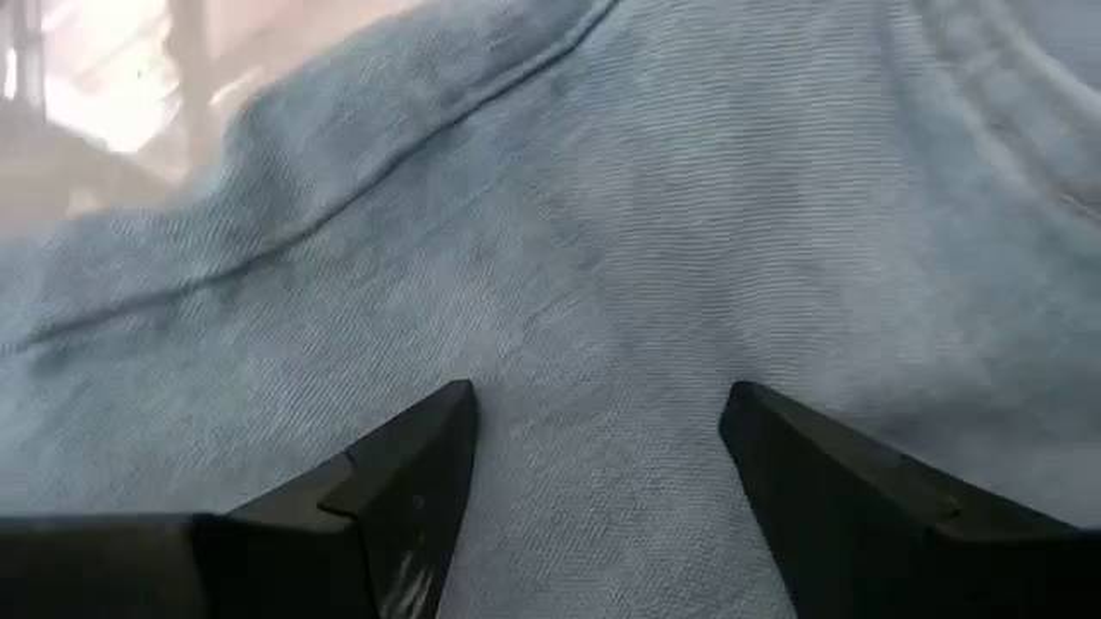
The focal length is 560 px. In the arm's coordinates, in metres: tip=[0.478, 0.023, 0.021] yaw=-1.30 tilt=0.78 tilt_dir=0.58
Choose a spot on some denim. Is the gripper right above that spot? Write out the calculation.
Denim: at (690, 224)
Going straight down, the gripper lands at: (610, 410)
Offset right in the picture ≈ 0.019 m
Offset up in the picture ≈ 0.035 m
Picture right, in the arm's axes = (cos(yaw), sin(yaw)) = (cos(-1.30), sin(-1.30)) = (0.267, -0.964)
Picture up, in the arm's axes = (-sin(yaw), cos(yaw)) = (0.964, 0.267)
Move = offset right × picture right + offset up × picture up = 0.019 × (0.267, -0.964) + 0.035 × (0.964, 0.267) = (0.039, -0.009) m
Target = tip + move = (0.478, 0.023) + (0.039, -0.009) = (0.517, 0.014) m
Length of the move = √(0.039² + (-0.009)²) = 0.040 m
Lined up (within 0.02 m)? 0.040 ≥ 0.02, so no
